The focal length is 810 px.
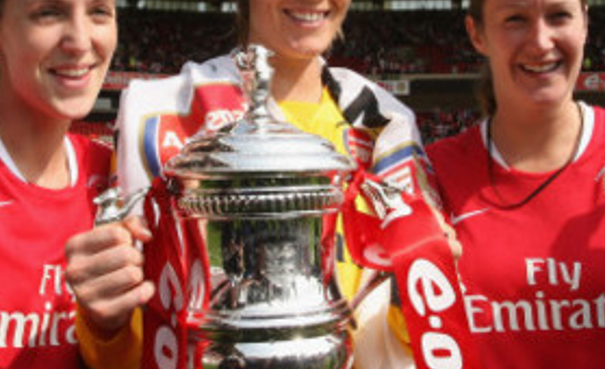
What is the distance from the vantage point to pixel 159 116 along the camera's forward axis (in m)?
1.63

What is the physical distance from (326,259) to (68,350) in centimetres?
57

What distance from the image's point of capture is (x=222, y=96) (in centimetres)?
169

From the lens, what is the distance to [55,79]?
1515 millimetres

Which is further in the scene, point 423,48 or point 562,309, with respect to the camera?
point 423,48

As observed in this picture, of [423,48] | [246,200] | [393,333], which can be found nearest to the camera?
[246,200]

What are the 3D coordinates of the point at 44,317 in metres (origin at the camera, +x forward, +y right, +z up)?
(1.53, -0.48, -0.25)

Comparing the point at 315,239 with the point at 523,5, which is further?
the point at 523,5

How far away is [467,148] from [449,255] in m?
0.77

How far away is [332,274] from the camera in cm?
134

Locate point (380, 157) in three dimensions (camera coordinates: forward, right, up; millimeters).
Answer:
(1671, 162, 57)

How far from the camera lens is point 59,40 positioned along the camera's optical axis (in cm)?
150

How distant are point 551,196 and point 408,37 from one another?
114ft

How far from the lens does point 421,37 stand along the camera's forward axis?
117ft

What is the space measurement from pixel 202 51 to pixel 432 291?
34.4 metres

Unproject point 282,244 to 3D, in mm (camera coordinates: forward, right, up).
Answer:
(1234, -29, -89)

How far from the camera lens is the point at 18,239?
1.55 m

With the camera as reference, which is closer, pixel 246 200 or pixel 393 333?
pixel 246 200

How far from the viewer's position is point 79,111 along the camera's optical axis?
1530 mm

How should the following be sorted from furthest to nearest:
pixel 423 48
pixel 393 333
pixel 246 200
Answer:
pixel 423 48 > pixel 393 333 > pixel 246 200

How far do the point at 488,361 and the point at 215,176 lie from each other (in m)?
0.90

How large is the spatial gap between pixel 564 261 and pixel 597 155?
27 centimetres

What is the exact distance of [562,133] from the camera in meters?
1.90
